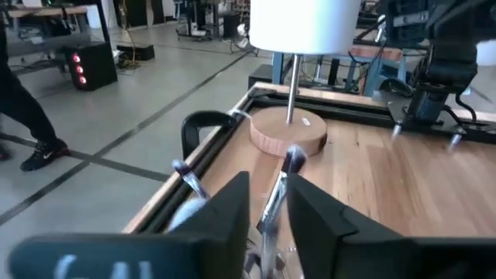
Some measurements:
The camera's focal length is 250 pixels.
In the tool frame, the up-or-down offset from the tool line to the brush handle near 273,203 is 0.071 metres down.
To reach the brush handle near 273,203, the hand has to go right.
Looking through the camera, the brush handle near 273,203 is about 0.221 metres away.
